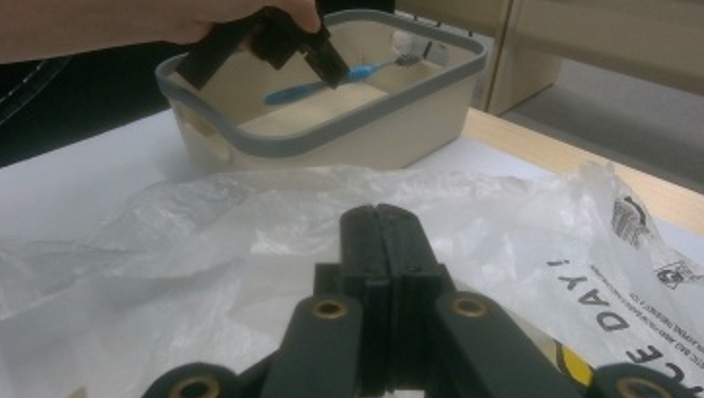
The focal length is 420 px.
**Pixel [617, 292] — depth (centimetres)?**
About 26.8 cm

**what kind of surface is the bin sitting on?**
it's on a white tabletop with a light wood edge.

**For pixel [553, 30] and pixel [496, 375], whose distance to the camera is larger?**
Pixel [553, 30]

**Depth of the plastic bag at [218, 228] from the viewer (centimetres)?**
About 32.1 cm

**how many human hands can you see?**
just one

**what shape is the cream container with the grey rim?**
it's roughly rectangular with rounded corners.

